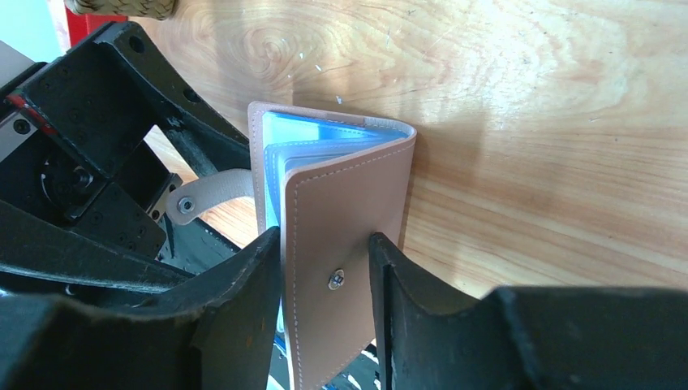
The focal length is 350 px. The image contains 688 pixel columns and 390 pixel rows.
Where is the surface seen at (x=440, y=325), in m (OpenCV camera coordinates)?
(0.012, 0.017, 0.043)

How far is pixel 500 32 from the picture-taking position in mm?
120

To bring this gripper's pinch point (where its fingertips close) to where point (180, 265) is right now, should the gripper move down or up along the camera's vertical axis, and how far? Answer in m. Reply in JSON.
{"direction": "down", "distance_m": 0.070}

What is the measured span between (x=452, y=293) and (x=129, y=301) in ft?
0.506

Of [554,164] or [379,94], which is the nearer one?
[554,164]

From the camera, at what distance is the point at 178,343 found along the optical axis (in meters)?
0.052

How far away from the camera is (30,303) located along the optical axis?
0.111 ft

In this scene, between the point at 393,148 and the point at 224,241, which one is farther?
the point at 224,241

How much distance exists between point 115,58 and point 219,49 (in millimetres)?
90

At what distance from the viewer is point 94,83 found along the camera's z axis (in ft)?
0.520

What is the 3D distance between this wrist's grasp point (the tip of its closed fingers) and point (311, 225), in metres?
0.032

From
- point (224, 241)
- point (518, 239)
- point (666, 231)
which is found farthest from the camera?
point (224, 241)

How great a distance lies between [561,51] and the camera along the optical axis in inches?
4.31

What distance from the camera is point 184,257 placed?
0.409 m

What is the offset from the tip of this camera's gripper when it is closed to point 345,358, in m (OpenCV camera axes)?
(0.008, 0.061, 0.017)

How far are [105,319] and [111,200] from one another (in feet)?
0.510

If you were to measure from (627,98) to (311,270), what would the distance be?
0.114m

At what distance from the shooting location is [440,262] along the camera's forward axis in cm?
16.6

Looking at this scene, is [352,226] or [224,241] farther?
[224,241]

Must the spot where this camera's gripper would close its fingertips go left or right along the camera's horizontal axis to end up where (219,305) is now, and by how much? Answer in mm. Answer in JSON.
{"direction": "left", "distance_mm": 18}

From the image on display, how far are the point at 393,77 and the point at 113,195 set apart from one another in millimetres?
146

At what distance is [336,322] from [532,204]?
0.302ft

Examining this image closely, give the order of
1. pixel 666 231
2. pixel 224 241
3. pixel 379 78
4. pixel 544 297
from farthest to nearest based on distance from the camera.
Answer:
1. pixel 224 241
2. pixel 379 78
3. pixel 666 231
4. pixel 544 297

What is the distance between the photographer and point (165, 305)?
0.068 meters

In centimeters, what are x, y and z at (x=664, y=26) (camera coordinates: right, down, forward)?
(8.7, -4.5, 9.3)

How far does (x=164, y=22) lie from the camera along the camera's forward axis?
0.284 metres

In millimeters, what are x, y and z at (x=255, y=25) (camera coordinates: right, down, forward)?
(-51, -100, 207)
